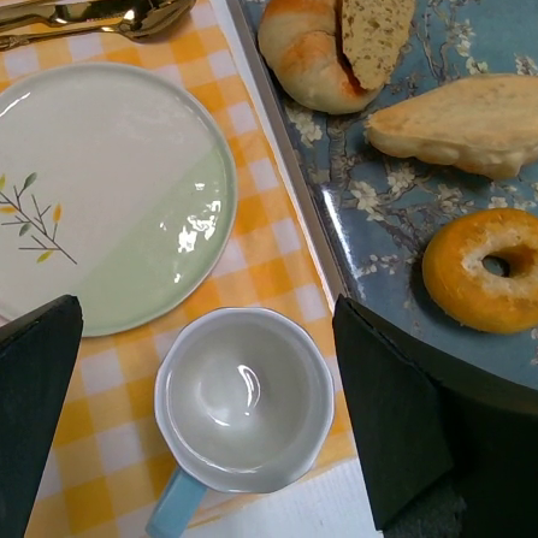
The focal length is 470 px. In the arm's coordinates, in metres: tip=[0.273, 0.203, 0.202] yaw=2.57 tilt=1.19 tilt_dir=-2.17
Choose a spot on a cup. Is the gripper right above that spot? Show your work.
Cup: at (244, 400)
Going straight down, the gripper lands at: (202, 339)
Offset right in the picture ≈ 0.030 m
Offset up in the picture ≈ -0.027 m
Picture right, in the arm's axes = (cos(yaw), sin(yaw)) = (cos(2.57), sin(2.57)) = (-0.841, 0.541)
Picture up, in the arm's axes = (-sin(yaw), cos(yaw)) = (-0.541, -0.841)
Move = offset right * picture right + offset up * picture up = 0.030 * (-0.841, 0.541) + (-0.027) * (-0.541, -0.841) = (-0.011, 0.039) m
New position = tip + move = (0.273, 0.203) + (-0.011, 0.039) = (0.262, 0.242) m
Length of the move = sqrt((-0.011)^2 + 0.039^2) = 0.041 m
Lined up (within 0.02 m)? 0.041 >= 0.02, so no
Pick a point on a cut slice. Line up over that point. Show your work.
Cut slice: at (377, 15)
Going straight down, the gripper lands at: (202, 339)
Offset right in the picture ≈ 0.122 m
Offset up in the picture ≈ 0.240 m
Picture right, in the arm's axes = (cos(yaw), sin(yaw)) = (cos(2.57), sin(2.57)) = (-0.841, 0.541)
Picture up, in the arm's axes = (-sin(yaw), cos(yaw)) = (-0.541, -0.841)
Move = offset right * picture right + offset up * picture up = 0.122 * (-0.841, 0.541) + 0.240 * (-0.541, -0.841) = (-0.232, -0.136) m
New position = tip + move = (0.273, 0.203) + (-0.232, -0.136) = (0.041, 0.067) m
Length of the move = sqrt((-0.232)^2 + (-0.136)^2) = 0.269 m
Lined up already (within 0.02 m)? 0.269 >= 0.02, so no
